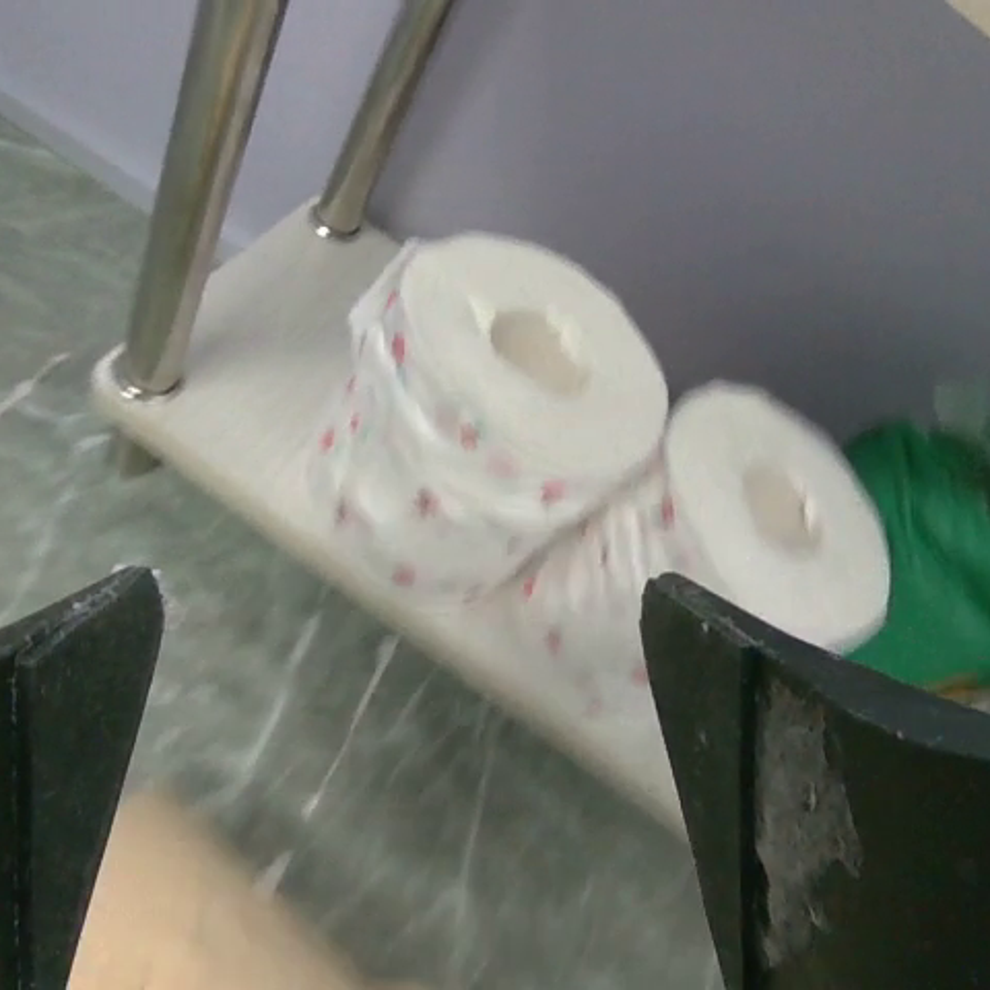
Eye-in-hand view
- Tracing a straight line with your finger from the white patterned paper towel roll at (x=506, y=397) toward the tan roll at (x=180, y=918), do you move left or right?
- left
- After turning the image 90 degrees clockwise, is the tan roll at (x=180, y=918) below or above the white patterned paper towel roll at (x=506, y=397)?
- above
